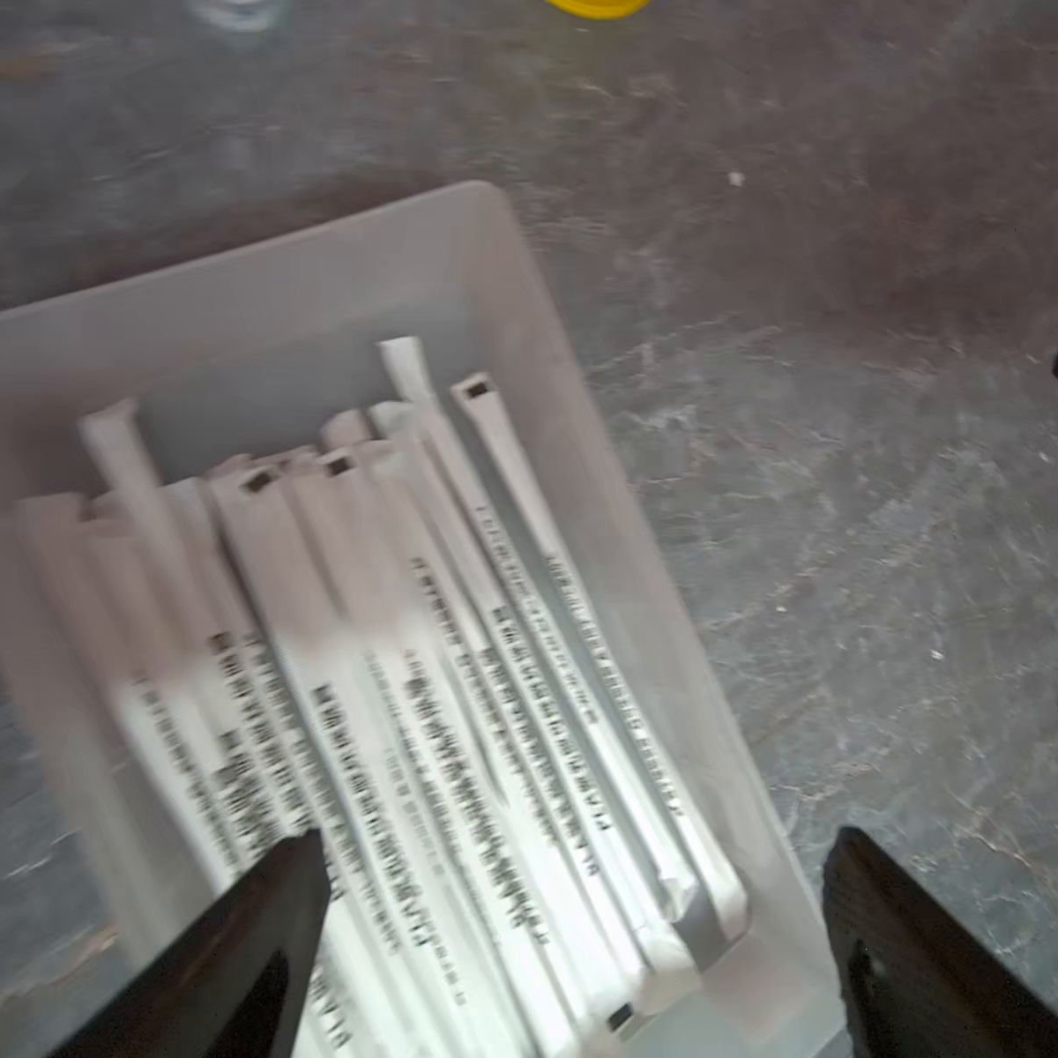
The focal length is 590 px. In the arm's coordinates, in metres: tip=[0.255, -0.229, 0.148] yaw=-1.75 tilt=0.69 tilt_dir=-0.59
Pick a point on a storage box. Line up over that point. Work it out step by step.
Storage box: pixel (242, 301)
Going straight down, the gripper lands at: (457, 728)
Gap right in the image ≈ -0.078 m
Gap up in the image ≈ 0.136 m
Image right, in the arm's axes = (cos(yaw), sin(yaw)) = (cos(-1.75), sin(-1.75)) = (-0.178, -0.984)
Image up, in the arm's axes = (-sin(yaw), cos(yaw)) = (0.984, -0.178)
Move = gap right * image right + gap up * image up = -0.078 * (-0.178, -0.984) + 0.136 * (0.984, -0.178) = (0.148, 0.053) m
Goal = tip + move = (0.255, -0.229) + (0.148, 0.053) = (0.403, -0.176) m
Distance to move = sqrt(0.148^2 + 0.053^2) = 0.157 m
Already lined up (within 0.02 m)? 0.157 >= 0.02, so no
